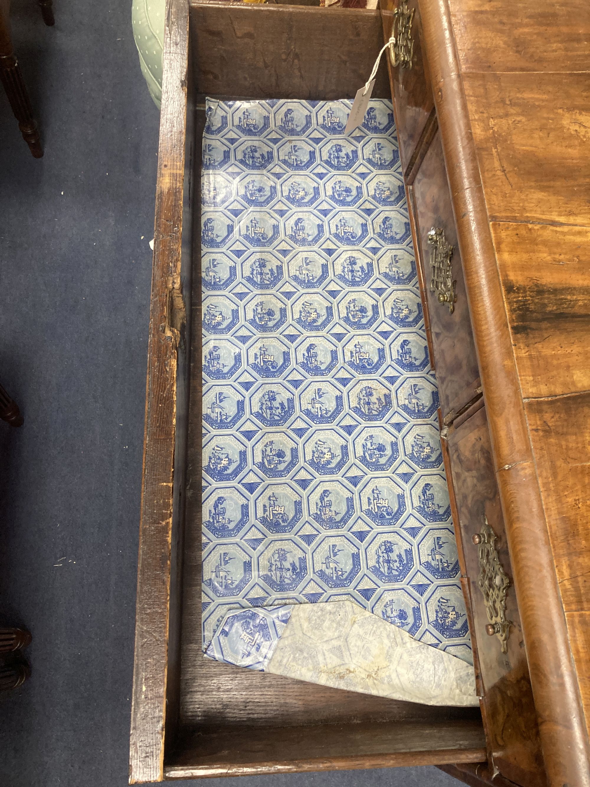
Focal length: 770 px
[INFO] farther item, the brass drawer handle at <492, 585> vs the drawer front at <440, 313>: The drawer front.
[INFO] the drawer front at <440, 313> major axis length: 0.324 m.
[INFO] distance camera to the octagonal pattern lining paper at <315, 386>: 0.987 m.
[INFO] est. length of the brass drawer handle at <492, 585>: 0.136 m.
